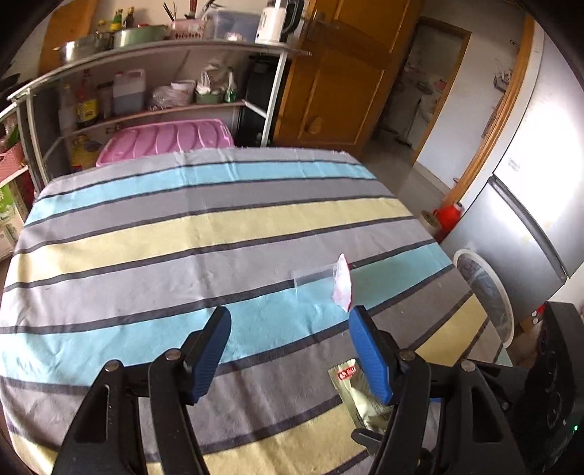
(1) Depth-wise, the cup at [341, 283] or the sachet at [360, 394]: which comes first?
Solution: The sachet
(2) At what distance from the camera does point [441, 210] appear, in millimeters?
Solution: Around 1044 mm
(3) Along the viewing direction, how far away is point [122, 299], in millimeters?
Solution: Around 140 mm
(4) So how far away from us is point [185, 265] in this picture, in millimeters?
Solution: Around 178 mm
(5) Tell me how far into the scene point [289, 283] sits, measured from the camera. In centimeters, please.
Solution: Around 19.2 cm
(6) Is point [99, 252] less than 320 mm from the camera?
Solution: Yep
